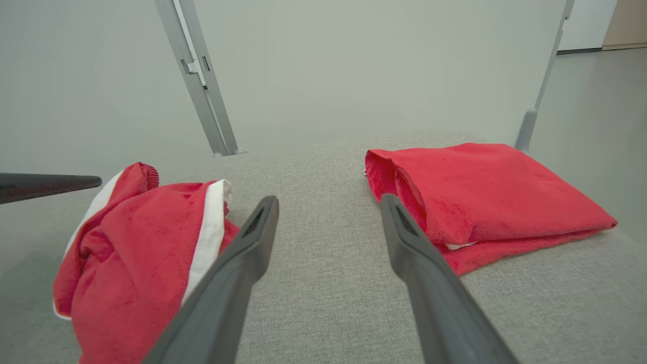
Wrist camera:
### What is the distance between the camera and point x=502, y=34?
about 68.9 centimetres

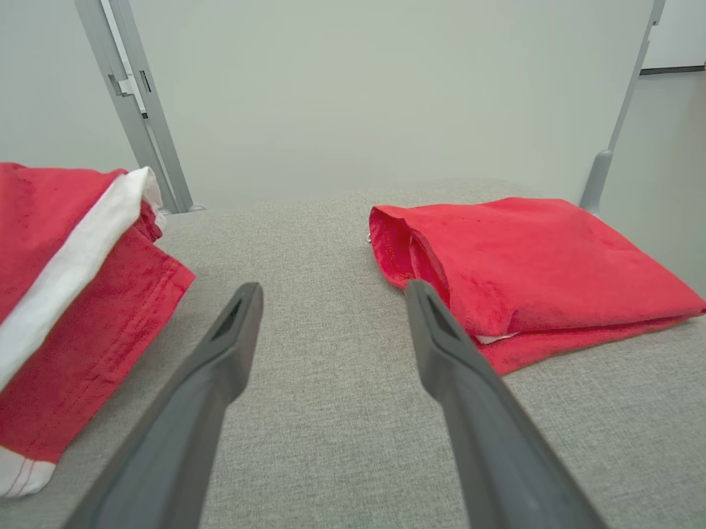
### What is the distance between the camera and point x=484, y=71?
about 71.9 centimetres

